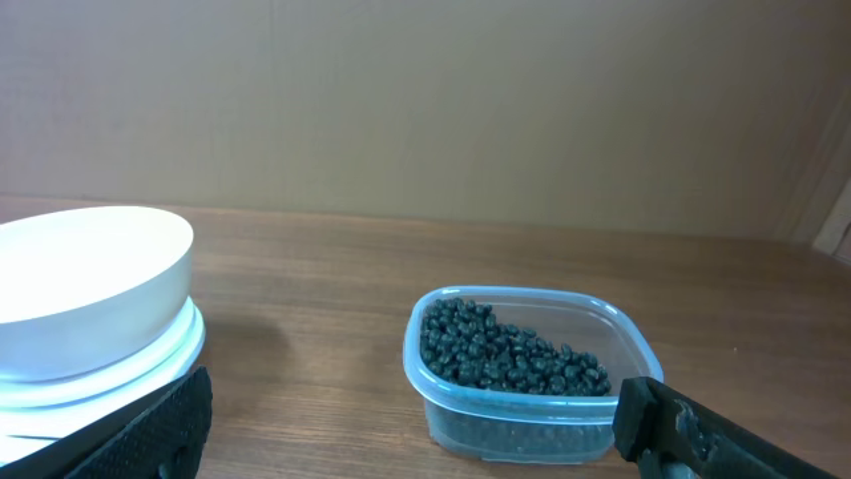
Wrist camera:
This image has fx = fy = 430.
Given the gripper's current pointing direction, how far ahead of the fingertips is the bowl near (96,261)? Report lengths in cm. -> 25.6
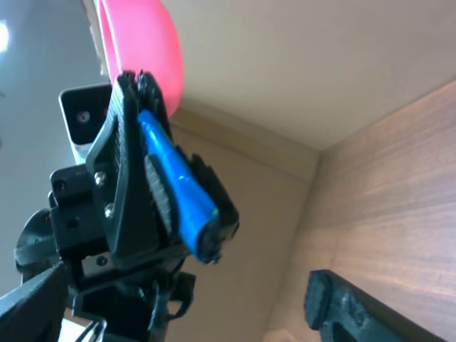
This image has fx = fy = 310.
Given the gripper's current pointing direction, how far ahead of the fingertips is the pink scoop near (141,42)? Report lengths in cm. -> 8.0
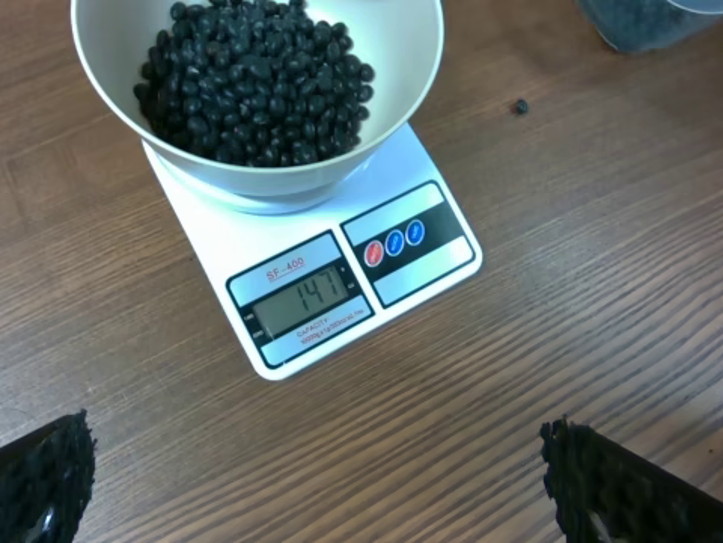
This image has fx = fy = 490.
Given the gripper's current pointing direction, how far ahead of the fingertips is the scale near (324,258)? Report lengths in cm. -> 18.3
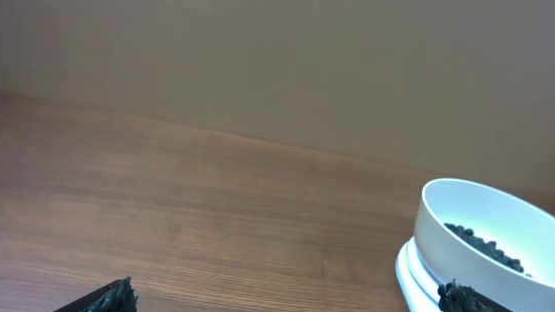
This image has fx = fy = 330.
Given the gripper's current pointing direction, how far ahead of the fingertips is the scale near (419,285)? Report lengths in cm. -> 18.0
